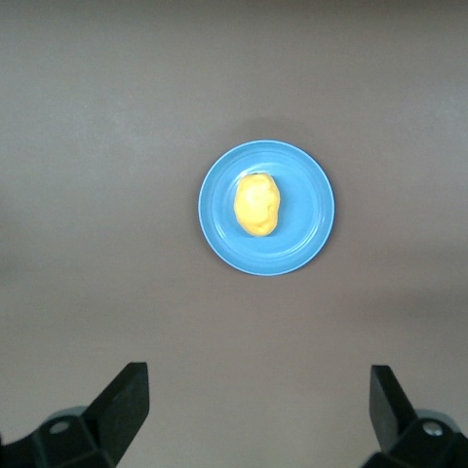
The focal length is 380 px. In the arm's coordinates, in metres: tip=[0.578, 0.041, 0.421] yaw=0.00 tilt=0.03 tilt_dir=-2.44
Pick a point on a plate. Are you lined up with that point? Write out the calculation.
Plate: pixel (299, 236)
Going straight down, the gripper lands at: (284, 238)
Error right in the image ≈ 0.023 m
Error up in the image ≈ 0.003 m
Image right, in the arm's axes = (cos(yaw), sin(yaw)) = (cos(0.00), sin(0.00)) = (1.000, 0.000)
Image up, in the arm's axes = (-sin(yaw), cos(yaw)) = (0.000, 1.000)
Move = error right * image right + error up * image up = 0.023 * (1.000, 0.000) + 0.003 * (0.000, 1.000) = (0.023, 0.003) m
New position = tip + move = (0.578, 0.041) + (0.023, 0.003) = (0.601, 0.044) m
Distance to move = sqrt(0.023^2 + 0.003^2) = 0.023 m
Lined up (within 0.02 m)? 0.023 >= 0.02, so no
